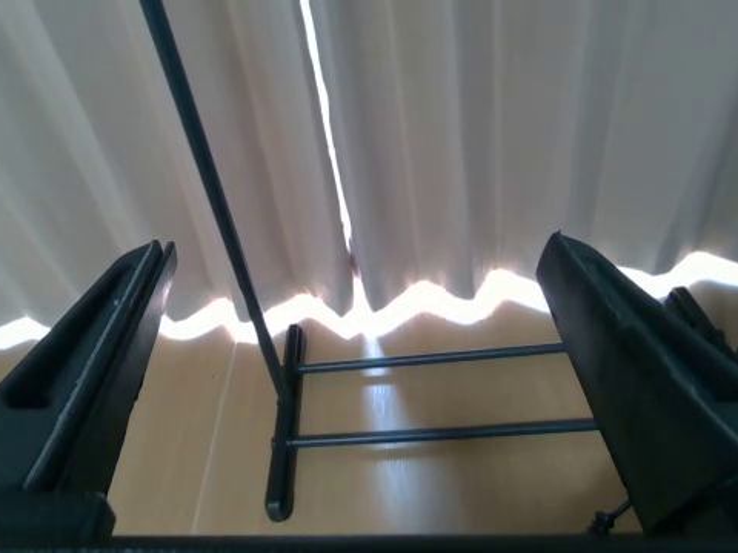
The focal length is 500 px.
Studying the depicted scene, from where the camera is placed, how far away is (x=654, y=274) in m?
1.084

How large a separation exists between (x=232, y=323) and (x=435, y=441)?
54.2 centimetres

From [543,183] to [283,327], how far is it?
621mm

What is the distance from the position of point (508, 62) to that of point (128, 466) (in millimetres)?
989

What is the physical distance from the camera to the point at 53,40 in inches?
30.35

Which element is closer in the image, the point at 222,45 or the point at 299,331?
the point at 222,45

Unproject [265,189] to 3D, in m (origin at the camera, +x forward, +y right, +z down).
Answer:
(1.000, -0.212, -0.175)

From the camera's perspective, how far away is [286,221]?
1052 mm

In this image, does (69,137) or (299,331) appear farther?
(299,331)

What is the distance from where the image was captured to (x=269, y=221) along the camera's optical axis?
1.045 meters

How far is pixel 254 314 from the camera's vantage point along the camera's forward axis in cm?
80.8

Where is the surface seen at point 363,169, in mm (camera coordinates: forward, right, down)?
(945, -14, -199)

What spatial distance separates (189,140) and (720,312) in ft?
3.320

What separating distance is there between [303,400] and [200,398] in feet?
0.716

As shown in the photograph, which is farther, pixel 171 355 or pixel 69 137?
pixel 171 355

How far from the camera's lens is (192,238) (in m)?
1.058

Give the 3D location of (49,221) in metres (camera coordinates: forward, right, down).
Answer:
(1.003, -0.681, -0.117)

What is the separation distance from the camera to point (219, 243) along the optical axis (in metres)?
1.041

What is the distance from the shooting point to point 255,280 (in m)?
1.112

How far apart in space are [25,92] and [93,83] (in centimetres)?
14.2

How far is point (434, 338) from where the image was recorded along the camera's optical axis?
1.066m
